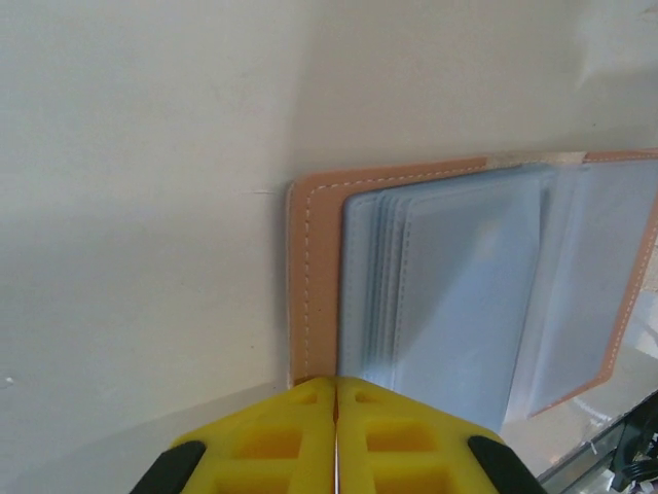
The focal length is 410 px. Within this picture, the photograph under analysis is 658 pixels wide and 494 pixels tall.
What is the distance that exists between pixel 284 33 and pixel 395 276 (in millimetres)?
52

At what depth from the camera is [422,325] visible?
9.7cm

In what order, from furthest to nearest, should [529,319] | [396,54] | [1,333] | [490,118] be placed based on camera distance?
[529,319] > [490,118] > [396,54] > [1,333]

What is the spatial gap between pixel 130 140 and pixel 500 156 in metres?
0.092

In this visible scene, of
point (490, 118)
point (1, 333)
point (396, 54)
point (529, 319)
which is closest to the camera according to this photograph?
point (1, 333)

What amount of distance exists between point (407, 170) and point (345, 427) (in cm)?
5.5

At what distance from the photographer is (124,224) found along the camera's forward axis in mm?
65

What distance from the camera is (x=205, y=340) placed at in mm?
80

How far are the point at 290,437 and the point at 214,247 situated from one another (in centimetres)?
3.7

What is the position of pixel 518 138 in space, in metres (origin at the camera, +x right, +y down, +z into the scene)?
(0.053, -0.030, 0.113)

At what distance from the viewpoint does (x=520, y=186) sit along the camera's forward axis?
0.328ft

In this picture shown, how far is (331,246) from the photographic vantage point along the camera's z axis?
8.1 cm

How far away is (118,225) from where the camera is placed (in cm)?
6.5

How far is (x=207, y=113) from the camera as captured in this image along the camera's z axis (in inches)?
2.63

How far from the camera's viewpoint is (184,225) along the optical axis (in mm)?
71

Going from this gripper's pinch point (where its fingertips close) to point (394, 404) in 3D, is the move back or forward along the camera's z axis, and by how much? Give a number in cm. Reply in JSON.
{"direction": "back", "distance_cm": 1.8}

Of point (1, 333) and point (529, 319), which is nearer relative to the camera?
point (1, 333)

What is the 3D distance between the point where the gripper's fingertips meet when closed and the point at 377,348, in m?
0.015

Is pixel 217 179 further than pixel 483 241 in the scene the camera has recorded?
No

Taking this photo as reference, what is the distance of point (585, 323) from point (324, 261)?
125 millimetres

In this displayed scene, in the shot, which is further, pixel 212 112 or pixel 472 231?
pixel 472 231

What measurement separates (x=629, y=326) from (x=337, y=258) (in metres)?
0.209

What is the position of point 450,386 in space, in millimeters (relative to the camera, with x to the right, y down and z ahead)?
(34, 39, 112)

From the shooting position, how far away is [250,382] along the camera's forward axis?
3.50 inches

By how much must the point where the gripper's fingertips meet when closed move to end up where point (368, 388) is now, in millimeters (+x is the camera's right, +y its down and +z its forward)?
(6, -6, -11)

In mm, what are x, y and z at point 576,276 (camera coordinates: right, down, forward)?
(84, 10, 137)

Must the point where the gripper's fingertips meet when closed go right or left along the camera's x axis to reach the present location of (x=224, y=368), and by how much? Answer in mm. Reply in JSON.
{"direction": "left", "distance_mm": 24}
